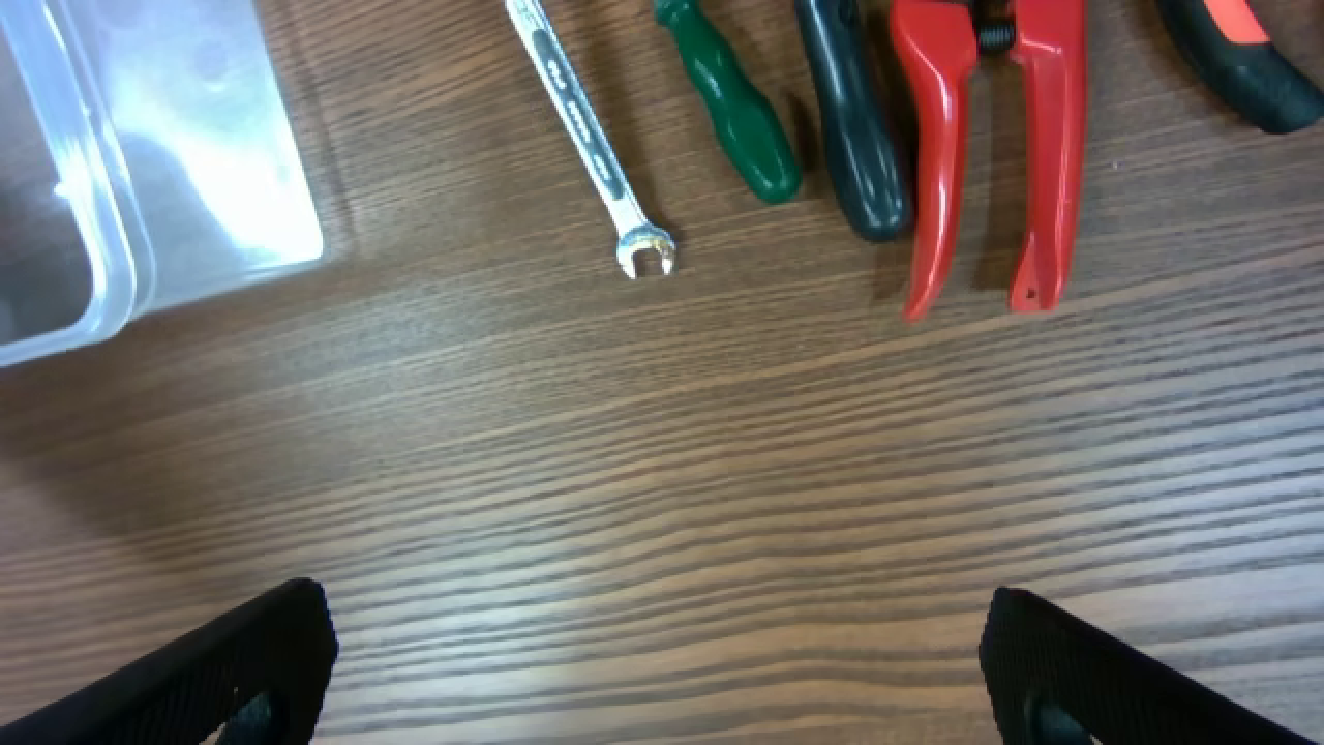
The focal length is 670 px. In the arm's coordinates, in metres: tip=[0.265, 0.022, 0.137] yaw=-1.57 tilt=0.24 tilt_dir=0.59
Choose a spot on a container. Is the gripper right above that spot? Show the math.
Container: pixel (158, 216)
Where the gripper would land: (715, 372)
Offset right in the picture ~ -0.220 m
Offset up in the picture ~ 0.055 m
Picture right, in the arm's axes = (cos(yaw), sin(yaw)) = (cos(-1.57), sin(-1.57)) = (0.001, -1.000)
Picture up, in the arm's axes = (-sin(yaw), cos(yaw)) = (1.000, 0.001)
Move = offset right * picture right + offset up * picture up = -0.220 * (0.001, -1.000) + 0.055 * (1.000, 0.001) = (0.055, 0.220) m
New position = tip + move = (0.265, 0.022) + (0.055, 0.220) = (0.320, 0.242) m
Distance to move = sqrt(0.055**2 + 0.220**2) = 0.227 m
Lined up (within 0.02 m)? 0.227 >= 0.02, so no
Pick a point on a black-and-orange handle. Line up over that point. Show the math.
Black-and-orange handle: pixel (1215, 30)
Where the gripper would land: (715, 372)
Offset right in the picture ~ 0.132 m
Offset up in the picture ~ 0.104 m
Picture right, in the arm's axes = (cos(yaw), sin(yaw)) = (cos(-1.57), sin(-1.57)) = (0.001, -1.000)
Picture up, in the arm's axes = (-sin(yaw), cos(yaw)) = (1.000, 0.001)
Move = offset right * picture right + offset up * picture up = 0.132 * (0.001, -1.000) + 0.104 * (1.000, 0.001) = (0.104, -0.132) m
New position = tip + move = (0.265, 0.022) + (0.104, -0.132) = (0.369, -0.110) m
Distance to move = sqrt(0.104**2 + (-0.132)**2) = 0.168 m
Lined up before the move (within 0.02 m)? 0.168 >= 0.02, so no
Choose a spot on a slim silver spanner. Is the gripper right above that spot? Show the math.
Slim silver spanner: pixel (646, 236)
Where the gripper would land: (715, 372)
Offset right in the picture ~ -0.024 m
Offset up in the picture ~ 0.048 m
Picture right, in the arm's axes = (cos(yaw), sin(yaw)) = (cos(-1.57), sin(-1.57)) = (0.001, -1.000)
Picture up, in the arm's axes = (-sin(yaw), cos(yaw)) = (1.000, 0.001)
Move = offset right * picture right + offset up * picture up = -0.024 * (0.001, -1.000) + 0.048 * (1.000, 0.001) = (0.048, 0.024) m
New position = tip + move = (0.265, 0.022) + (0.048, 0.024) = (0.313, 0.046) m
Distance to move = sqrt(0.048**2 + 0.024**2) = 0.054 m
Lined up (within 0.02 m)? 0.054 >= 0.02, so no
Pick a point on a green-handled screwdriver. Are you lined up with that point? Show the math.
Green-handled screwdriver: pixel (751, 133)
Where the gripper would land: (715, 372)
Offset right in the picture ~ 0.010 m
Offset up in the picture ~ 0.079 m
Picture right, in the arm's axes = (cos(yaw), sin(yaw)) = (cos(-1.57), sin(-1.57)) = (0.001, -1.000)
Picture up, in the arm's axes = (-sin(yaw), cos(yaw)) = (1.000, 0.001)
Move = offset right * picture right + offset up * picture up = 0.010 * (0.001, -1.000) + 0.079 * (1.000, 0.001) = (0.079, -0.010) m
New position = tip + move = (0.265, 0.022) + (0.079, -0.010) = (0.344, 0.012) m
Distance to move = sqrt(0.079**2 + (-0.010)**2) = 0.080 m
Lined up (within 0.02 m)? 0.080 >= 0.02, so no
